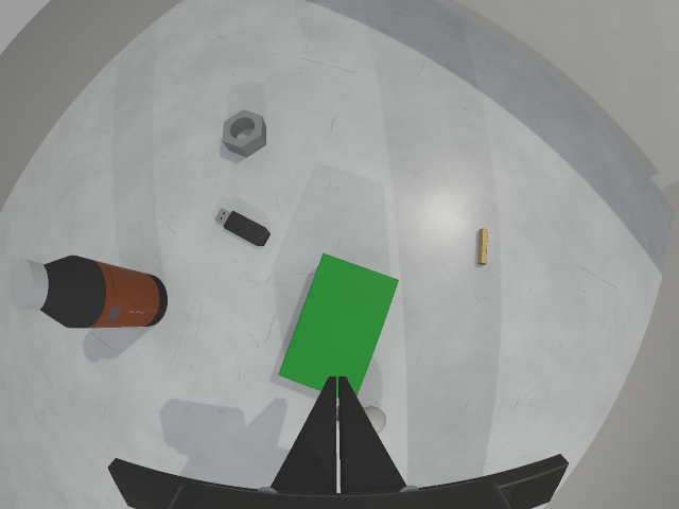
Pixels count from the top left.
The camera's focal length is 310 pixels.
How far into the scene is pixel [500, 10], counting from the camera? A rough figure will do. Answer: 34 centimetres
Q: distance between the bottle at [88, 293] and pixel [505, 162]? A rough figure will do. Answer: 38 centimetres
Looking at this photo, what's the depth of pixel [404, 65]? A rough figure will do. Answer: 30 centimetres
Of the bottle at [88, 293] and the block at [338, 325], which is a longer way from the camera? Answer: the block
